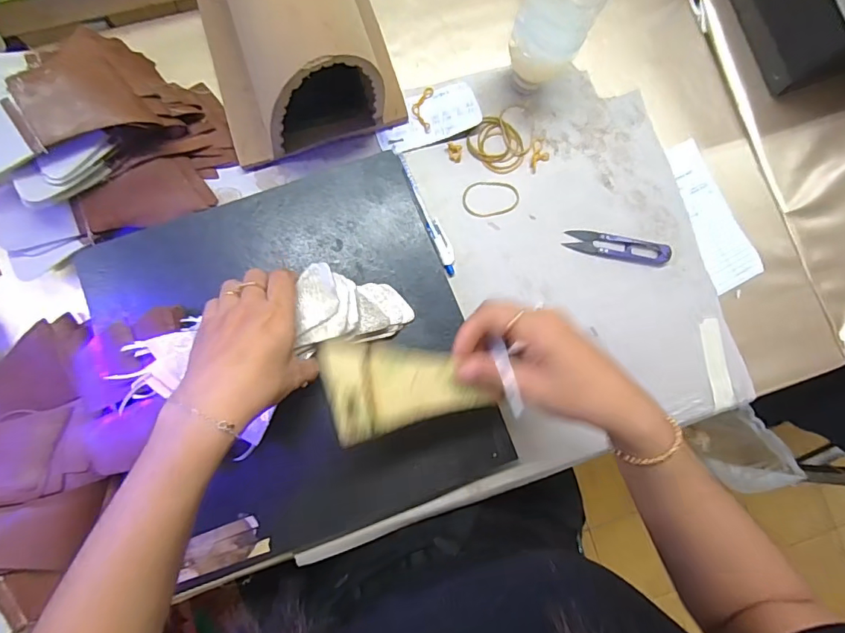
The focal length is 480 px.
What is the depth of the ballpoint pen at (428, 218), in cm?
45.9
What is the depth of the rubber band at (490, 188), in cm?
46.9
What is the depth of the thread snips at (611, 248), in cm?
46.5
